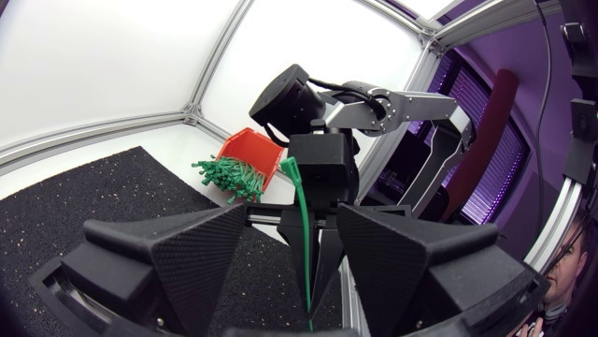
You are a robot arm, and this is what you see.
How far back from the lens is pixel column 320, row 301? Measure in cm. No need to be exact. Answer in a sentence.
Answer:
Pixel column 320, row 301 is at a depth of 13 centimetres.
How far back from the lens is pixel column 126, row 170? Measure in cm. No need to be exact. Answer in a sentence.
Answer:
Pixel column 126, row 170 is at a depth of 36 centimetres.
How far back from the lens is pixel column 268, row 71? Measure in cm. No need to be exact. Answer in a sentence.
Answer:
Pixel column 268, row 71 is at a depth of 75 centimetres.
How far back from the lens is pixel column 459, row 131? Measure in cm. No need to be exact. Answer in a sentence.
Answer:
Pixel column 459, row 131 is at a depth of 25 centimetres.
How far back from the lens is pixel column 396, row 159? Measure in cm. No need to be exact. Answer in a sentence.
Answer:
Pixel column 396, row 159 is at a depth of 172 centimetres.
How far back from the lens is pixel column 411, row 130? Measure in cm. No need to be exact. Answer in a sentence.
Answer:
Pixel column 411, row 130 is at a depth of 227 centimetres.
